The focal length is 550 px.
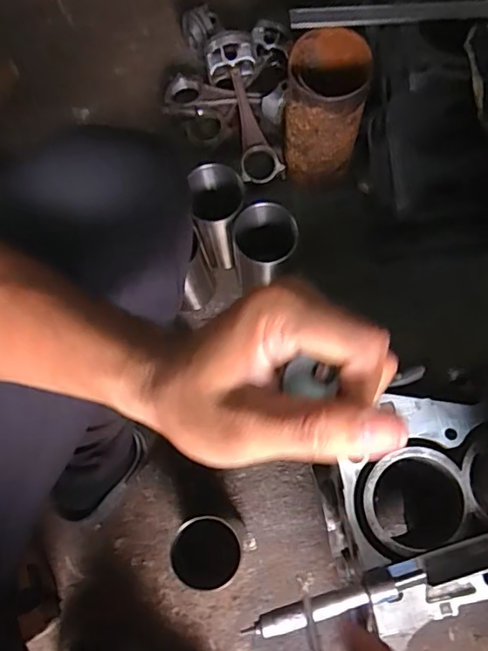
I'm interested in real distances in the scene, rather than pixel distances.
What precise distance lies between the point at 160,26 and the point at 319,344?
900 mm

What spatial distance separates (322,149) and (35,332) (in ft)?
1.752

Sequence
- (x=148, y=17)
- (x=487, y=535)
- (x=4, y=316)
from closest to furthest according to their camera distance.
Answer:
(x=4, y=316) < (x=487, y=535) < (x=148, y=17)

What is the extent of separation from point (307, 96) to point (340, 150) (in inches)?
3.96

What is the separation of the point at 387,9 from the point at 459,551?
19.75 inches

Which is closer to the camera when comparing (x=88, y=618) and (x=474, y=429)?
(x=474, y=429)

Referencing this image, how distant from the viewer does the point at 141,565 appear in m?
0.685

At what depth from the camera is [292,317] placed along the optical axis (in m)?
0.205

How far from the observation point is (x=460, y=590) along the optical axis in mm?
414

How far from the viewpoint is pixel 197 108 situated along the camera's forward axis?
82.8 cm

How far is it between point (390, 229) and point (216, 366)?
56.6 centimetres

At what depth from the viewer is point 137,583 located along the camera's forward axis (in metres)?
0.672

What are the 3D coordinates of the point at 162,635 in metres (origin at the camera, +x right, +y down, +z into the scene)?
(-0.100, 0.389, 0.648)

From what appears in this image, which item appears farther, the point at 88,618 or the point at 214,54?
the point at 214,54

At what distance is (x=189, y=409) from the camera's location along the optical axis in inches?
8.61

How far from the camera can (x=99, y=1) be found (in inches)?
37.83

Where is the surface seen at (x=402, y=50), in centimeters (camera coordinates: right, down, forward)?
(16.3, -27.5, 59.1)

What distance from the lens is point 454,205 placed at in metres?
0.699

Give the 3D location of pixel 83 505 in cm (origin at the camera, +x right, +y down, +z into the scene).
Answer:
(-19.9, 22.9, 66.9)

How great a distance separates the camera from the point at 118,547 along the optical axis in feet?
2.274

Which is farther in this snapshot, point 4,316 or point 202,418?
point 4,316

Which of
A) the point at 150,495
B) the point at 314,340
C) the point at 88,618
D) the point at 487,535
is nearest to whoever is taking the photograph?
the point at 314,340

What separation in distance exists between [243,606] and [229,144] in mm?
639
